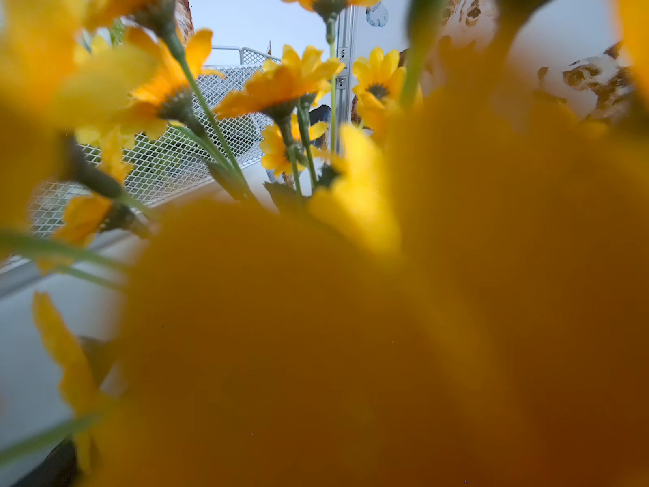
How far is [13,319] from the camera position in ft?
0.81

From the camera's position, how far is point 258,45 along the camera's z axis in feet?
1.53

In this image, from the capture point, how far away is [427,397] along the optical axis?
0.05 meters

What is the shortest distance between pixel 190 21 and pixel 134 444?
46.2cm

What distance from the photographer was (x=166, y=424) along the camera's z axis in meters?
0.04

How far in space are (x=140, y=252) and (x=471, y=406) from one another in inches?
2.46

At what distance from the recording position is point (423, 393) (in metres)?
0.05

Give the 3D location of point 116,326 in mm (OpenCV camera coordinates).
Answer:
(-38, 14, 45)

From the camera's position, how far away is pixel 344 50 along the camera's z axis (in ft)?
2.33

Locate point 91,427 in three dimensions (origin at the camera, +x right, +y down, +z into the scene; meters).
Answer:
(-0.039, 0.029, 0.041)

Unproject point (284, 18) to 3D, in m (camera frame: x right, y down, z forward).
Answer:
(-0.078, -0.405, 0.508)

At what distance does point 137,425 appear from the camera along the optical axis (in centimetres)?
4.1

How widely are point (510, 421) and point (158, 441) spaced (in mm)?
55

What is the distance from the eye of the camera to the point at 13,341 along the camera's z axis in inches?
9.90

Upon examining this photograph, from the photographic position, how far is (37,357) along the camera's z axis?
0.28m
